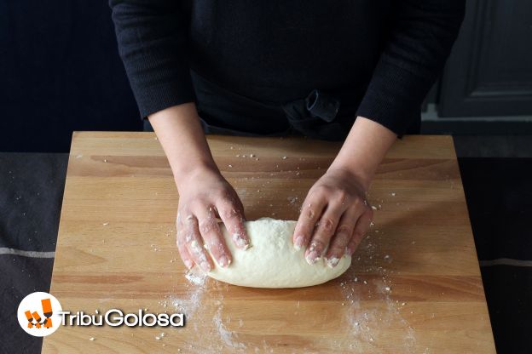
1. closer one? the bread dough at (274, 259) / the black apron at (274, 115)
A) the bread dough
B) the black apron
A)
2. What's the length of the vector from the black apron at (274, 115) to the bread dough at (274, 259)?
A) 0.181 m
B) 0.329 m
B)
